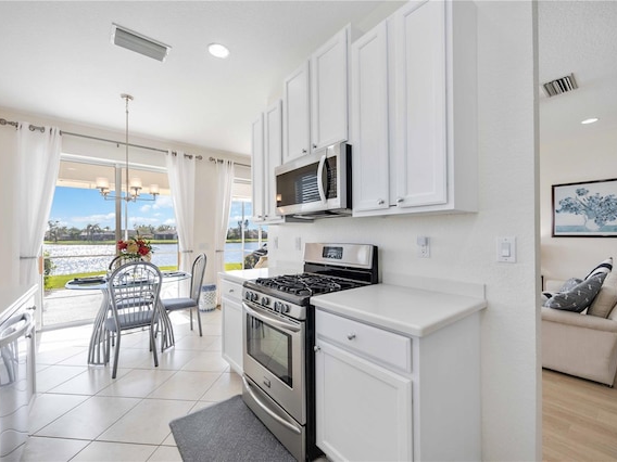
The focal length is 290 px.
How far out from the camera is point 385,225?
1932 mm

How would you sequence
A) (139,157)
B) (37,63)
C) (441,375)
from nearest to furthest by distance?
(441,375) → (37,63) → (139,157)

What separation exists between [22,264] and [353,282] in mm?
4039

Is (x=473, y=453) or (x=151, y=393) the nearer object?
(x=473, y=453)

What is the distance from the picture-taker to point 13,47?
2394 mm

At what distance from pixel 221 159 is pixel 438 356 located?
4849 mm

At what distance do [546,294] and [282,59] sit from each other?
383 centimetres

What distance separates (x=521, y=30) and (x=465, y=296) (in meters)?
1.29

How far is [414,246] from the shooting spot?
176cm

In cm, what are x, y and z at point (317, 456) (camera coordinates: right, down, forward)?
(5, 124, 161)

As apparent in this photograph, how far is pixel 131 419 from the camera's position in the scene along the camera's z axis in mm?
2033

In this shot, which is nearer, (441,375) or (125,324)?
(441,375)

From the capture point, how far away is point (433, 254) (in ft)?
5.42

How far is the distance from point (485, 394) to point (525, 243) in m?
0.77

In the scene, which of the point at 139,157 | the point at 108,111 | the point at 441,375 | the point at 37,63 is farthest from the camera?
the point at 139,157

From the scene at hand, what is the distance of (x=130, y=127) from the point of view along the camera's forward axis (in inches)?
163

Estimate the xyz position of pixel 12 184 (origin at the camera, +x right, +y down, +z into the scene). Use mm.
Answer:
(-3525, -551, 3591)

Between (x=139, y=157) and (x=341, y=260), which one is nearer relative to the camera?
(x=341, y=260)

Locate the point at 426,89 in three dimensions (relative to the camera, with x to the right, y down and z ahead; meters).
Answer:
(0.57, -0.68, 1.40)

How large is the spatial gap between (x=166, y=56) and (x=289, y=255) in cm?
204

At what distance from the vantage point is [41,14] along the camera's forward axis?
2.06 m

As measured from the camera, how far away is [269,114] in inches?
103

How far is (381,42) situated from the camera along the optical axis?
1.60 metres
